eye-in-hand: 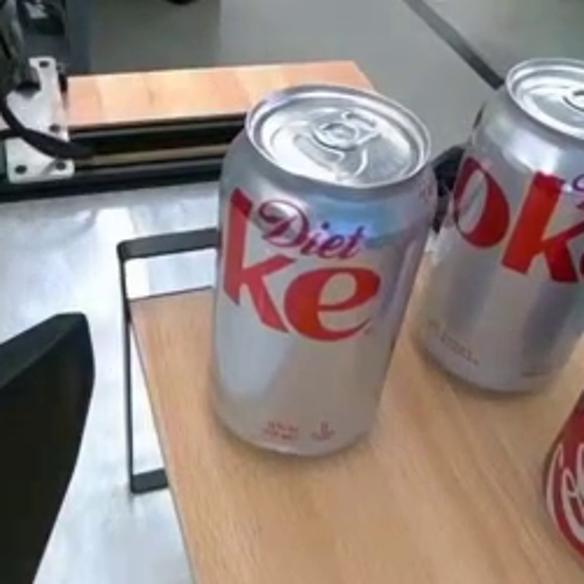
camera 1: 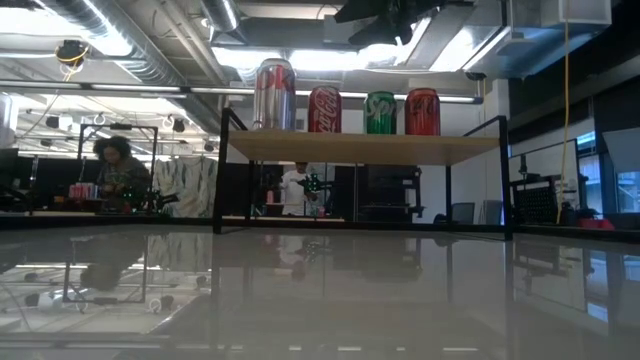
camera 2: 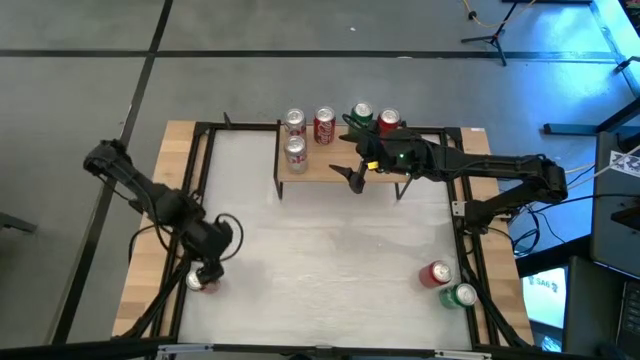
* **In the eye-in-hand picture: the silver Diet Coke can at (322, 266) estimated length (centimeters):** 13
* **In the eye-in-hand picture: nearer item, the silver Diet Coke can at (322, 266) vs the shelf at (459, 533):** silver Diet Coke can
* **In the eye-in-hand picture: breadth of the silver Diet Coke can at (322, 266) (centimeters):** 6
